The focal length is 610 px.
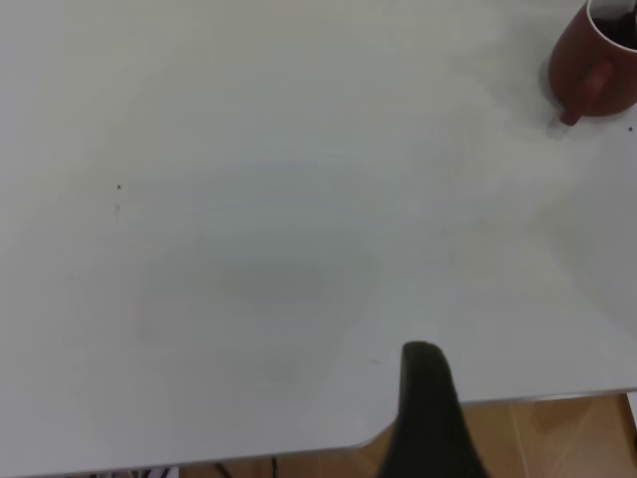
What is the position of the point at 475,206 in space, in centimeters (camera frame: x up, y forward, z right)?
(3.5, 54.2, 13.3)

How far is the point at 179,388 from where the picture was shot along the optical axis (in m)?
0.47

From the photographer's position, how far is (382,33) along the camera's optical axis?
62.3cm

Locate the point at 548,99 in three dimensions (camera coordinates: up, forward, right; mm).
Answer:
(142, 594, 216)

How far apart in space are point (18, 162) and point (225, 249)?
0.20 metres

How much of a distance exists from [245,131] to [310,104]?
6.8 centimetres

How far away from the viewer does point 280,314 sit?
49.5 centimetres

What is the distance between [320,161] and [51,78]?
27.2 cm

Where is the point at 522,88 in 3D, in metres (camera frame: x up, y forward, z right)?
(0.154, 0.598, 0.191)

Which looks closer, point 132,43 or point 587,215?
point 587,215

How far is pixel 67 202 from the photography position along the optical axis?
20.91 inches

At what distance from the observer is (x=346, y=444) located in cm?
45.4

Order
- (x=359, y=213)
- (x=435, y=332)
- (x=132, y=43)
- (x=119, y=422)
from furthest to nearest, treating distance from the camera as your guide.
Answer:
(x=132, y=43) > (x=359, y=213) > (x=435, y=332) > (x=119, y=422)

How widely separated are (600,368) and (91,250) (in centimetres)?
42.3

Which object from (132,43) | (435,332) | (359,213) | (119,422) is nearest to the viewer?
(119,422)

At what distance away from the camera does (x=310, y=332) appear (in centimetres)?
48.9

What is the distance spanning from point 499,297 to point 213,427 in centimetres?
25.0

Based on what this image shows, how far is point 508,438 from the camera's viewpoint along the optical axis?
135.6 centimetres

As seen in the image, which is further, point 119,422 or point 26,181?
point 26,181

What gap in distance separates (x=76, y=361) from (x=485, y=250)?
1.127 ft

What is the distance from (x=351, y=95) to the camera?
58.9cm

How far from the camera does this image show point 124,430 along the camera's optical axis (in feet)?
1.49

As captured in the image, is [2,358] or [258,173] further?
[258,173]
